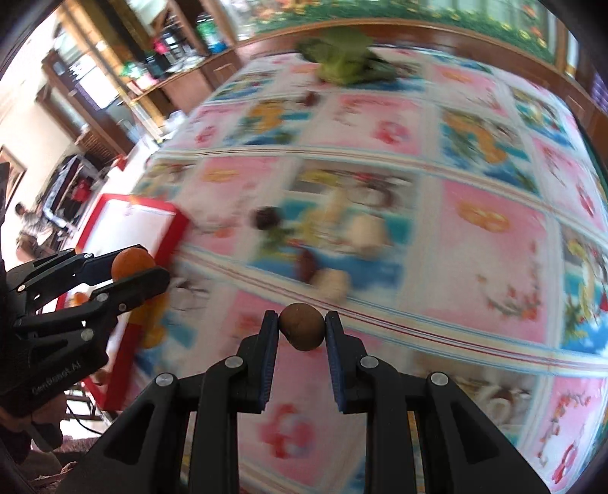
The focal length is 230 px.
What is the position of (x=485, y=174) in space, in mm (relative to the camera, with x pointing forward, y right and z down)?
(168, 182, -81)

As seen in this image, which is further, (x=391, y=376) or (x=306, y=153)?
(x=306, y=153)

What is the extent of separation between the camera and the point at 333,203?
0.660ft

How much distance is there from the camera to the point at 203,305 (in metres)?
0.20

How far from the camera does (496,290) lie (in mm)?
130

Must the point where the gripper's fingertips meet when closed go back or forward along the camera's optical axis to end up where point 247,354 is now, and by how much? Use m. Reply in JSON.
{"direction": "back", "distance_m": 0.043}

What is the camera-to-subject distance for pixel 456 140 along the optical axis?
7.64 inches

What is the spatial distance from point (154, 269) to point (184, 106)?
176.0cm

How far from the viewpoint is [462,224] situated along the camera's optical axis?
159 millimetres

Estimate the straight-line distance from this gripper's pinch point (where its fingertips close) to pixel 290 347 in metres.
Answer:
0.04

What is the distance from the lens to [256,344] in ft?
0.30

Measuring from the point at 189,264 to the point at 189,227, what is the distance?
4.8 cm

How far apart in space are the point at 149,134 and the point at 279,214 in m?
2.41

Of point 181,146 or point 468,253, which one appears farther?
point 181,146

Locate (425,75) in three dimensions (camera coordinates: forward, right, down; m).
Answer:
(0.258, 0.205, -0.301)

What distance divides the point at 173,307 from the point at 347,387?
0.20 m

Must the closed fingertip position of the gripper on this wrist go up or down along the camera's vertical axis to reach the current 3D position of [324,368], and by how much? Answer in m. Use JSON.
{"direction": "down", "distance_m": 0.040}

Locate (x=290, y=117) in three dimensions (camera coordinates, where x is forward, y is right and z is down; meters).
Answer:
(0.282, -0.015, -0.192)

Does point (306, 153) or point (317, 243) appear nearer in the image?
point (317, 243)

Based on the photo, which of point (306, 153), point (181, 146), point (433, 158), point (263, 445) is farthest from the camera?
point (181, 146)

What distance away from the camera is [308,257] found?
0.19 m

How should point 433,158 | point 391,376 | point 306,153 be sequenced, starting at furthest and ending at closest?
point 306,153 > point 433,158 > point 391,376

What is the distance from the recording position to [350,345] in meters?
0.09

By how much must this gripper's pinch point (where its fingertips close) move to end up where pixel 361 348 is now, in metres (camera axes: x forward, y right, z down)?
(-0.041, 0.023, 0.001)

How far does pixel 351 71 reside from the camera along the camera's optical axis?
26.3 centimetres

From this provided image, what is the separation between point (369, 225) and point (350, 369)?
0.11 meters

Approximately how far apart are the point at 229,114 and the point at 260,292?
332 mm
